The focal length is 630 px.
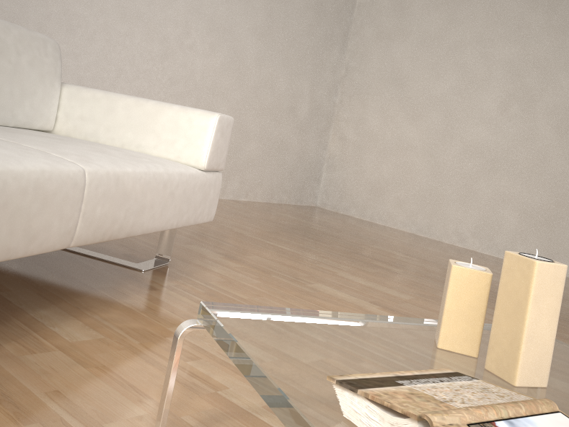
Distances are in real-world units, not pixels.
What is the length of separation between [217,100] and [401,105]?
161 cm

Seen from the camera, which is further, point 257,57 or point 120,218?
point 257,57

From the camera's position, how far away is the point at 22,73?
2.07m

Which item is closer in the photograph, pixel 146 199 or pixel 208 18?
pixel 146 199

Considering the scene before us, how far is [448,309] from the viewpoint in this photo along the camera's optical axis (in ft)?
3.50

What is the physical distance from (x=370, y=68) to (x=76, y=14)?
2704 millimetres

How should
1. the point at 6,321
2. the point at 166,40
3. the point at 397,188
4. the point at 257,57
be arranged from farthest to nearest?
1. the point at 397,188
2. the point at 257,57
3. the point at 166,40
4. the point at 6,321

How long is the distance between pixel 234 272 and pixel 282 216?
2.02m

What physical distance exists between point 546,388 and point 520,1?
4269 mm

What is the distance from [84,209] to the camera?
1.50m

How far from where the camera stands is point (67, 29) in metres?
3.57

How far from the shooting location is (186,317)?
1.82 metres

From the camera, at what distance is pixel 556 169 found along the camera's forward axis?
441 centimetres

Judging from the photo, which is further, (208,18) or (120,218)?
(208,18)

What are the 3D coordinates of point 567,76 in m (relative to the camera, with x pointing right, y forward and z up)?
(2.01, 4.36, 0.96)

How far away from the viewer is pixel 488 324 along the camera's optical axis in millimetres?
1318

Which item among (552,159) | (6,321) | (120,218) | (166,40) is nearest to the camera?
(6,321)

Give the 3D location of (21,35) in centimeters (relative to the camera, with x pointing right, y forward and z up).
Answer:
(-89, 208, 60)

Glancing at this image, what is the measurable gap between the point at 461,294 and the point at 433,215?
405 cm

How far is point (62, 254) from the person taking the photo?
222cm

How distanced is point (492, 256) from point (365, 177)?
4.12 feet

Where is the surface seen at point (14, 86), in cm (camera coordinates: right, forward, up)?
(-89, 204, 41)

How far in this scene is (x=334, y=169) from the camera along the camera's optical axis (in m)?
5.63
